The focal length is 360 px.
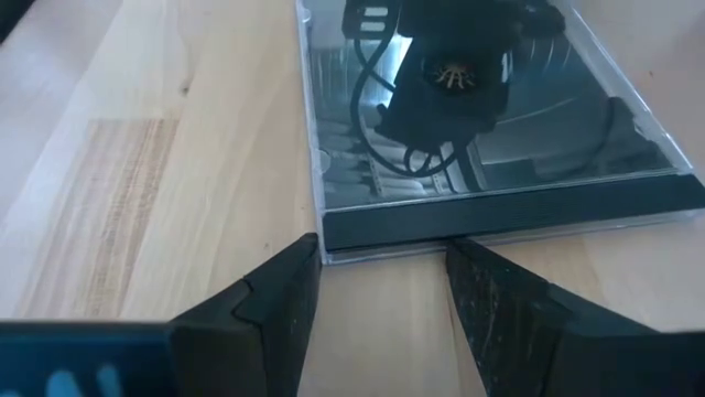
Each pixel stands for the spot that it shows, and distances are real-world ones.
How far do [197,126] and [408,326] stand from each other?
0.096 metres

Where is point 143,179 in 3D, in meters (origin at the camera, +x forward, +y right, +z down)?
(0.114, -0.067, -0.006)

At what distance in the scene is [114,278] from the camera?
99mm

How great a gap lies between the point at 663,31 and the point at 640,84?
0.042 meters

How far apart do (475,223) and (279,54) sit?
101 millimetres

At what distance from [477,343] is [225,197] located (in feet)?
0.271

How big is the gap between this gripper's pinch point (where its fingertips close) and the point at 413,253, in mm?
9

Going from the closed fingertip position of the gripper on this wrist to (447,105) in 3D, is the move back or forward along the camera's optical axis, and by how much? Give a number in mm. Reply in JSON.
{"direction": "forward", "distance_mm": 22}

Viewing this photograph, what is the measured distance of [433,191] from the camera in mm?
113

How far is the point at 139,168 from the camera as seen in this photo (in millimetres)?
117

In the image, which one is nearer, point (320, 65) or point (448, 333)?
point (448, 333)

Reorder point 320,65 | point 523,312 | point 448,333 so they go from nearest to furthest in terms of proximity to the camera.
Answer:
point 523,312 < point 448,333 < point 320,65

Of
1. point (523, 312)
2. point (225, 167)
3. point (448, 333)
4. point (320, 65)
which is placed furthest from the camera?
point (320, 65)

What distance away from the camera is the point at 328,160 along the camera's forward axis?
12.0cm

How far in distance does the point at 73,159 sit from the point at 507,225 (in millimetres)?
142

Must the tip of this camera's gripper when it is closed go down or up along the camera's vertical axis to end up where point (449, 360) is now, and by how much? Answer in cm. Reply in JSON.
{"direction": "down", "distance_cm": 2.3}

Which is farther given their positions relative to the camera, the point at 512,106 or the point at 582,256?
the point at 512,106

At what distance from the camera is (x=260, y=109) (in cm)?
13.0

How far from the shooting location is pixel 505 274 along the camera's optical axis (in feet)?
0.255

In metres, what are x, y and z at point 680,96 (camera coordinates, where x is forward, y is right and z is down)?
(0.137, 0.128, -0.040)

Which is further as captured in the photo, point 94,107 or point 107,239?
point 94,107

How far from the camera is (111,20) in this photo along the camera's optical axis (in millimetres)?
154

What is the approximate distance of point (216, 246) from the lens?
104 mm

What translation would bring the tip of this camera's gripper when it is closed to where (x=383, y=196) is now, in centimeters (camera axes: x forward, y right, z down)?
(0.3, 0.0, -1.9)

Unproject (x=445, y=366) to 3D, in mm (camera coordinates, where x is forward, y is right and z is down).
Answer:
(91, 24, 43)

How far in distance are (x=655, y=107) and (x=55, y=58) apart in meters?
0.237

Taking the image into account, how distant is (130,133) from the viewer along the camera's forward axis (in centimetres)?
12.4
